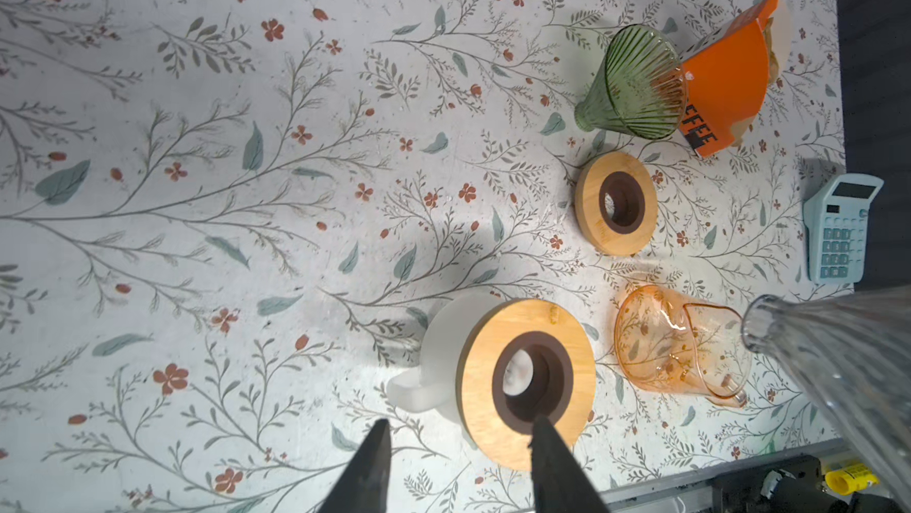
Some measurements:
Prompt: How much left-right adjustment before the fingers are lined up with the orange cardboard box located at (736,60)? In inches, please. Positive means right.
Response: +10.8

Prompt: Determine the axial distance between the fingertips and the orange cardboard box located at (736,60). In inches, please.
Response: 12.2

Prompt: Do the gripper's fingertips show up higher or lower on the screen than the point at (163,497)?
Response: higher

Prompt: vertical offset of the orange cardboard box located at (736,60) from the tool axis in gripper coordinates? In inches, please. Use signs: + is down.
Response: -3.2

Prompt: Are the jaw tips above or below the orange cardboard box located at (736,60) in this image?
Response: below

